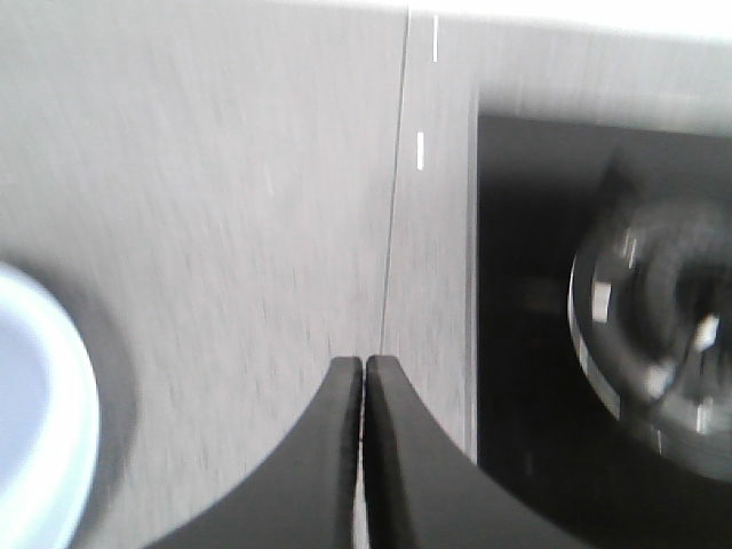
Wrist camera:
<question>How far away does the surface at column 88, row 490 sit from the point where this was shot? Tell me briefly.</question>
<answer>Its depth is about 12.1 inches.</answer>
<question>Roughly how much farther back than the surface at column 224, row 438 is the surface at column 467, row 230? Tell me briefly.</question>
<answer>Around 3.1 inches deeper.</answer>
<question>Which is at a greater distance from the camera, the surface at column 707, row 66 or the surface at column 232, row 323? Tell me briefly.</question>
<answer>The surface at column 707, row 66, I'd say.</answer>
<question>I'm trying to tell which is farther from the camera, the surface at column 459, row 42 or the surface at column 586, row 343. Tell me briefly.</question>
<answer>The surface at column 459, row 42 sits farther back.</answer>
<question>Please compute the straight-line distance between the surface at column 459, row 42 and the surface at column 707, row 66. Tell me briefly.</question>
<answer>Just about 8.5 inches.</answer>
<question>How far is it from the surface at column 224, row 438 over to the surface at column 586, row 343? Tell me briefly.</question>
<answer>About 8.7 inches, straight-line.</answer>
